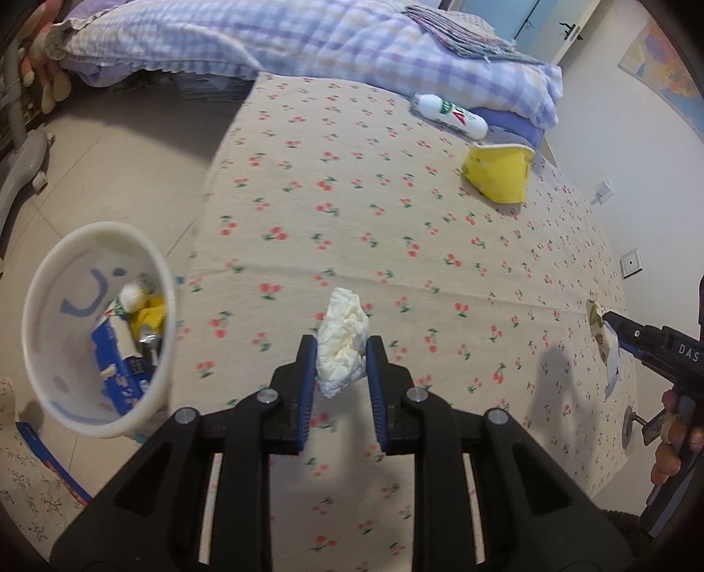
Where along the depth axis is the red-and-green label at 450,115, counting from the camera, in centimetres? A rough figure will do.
I'd estimate 30 centimetres.
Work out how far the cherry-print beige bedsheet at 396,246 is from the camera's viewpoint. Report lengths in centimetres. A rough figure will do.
Estimated at 22 centimetres.
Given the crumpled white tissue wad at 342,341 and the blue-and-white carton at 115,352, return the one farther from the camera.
It would be the blue-and-white carton.
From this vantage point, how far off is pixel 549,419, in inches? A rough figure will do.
About 7 inches from the camera.
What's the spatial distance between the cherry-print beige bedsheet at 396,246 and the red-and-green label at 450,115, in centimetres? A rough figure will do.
roughly 24 centimetres
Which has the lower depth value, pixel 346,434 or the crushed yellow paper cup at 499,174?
Pixel 346,434 sits closer.
